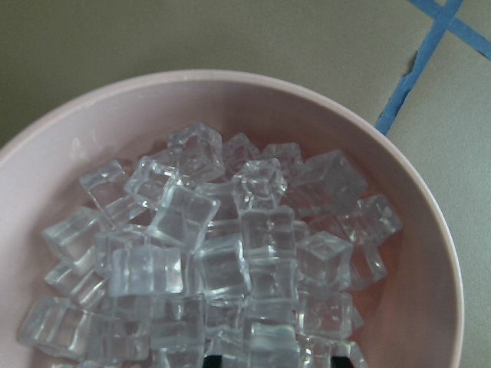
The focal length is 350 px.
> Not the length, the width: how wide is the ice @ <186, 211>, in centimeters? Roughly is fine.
approximately 2 cm
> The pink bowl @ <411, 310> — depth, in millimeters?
approximately 167 mm
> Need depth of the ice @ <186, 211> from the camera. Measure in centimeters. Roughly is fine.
approximately 15 cm
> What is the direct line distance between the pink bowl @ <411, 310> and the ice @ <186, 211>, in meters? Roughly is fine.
approximately 0.11 m
